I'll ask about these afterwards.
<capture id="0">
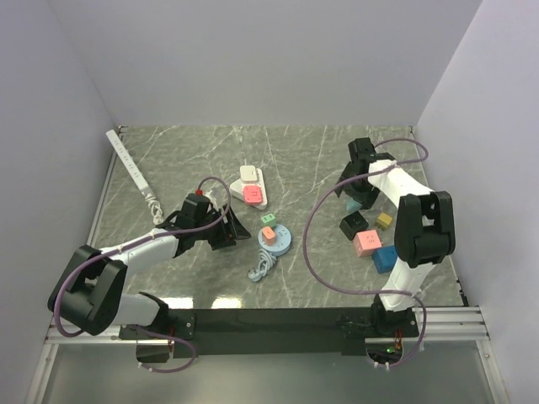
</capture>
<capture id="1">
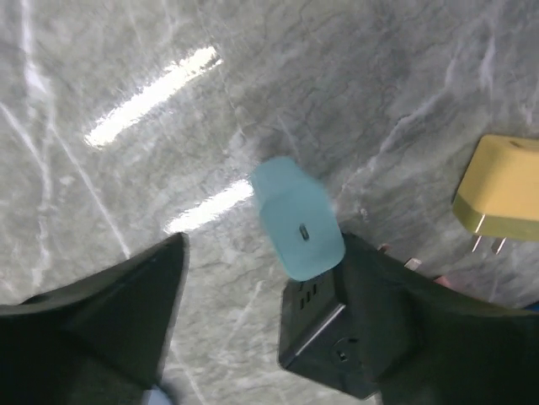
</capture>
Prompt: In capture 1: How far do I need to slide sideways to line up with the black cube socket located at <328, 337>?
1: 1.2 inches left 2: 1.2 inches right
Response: 2

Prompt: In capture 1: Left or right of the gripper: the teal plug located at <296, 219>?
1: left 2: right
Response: 2

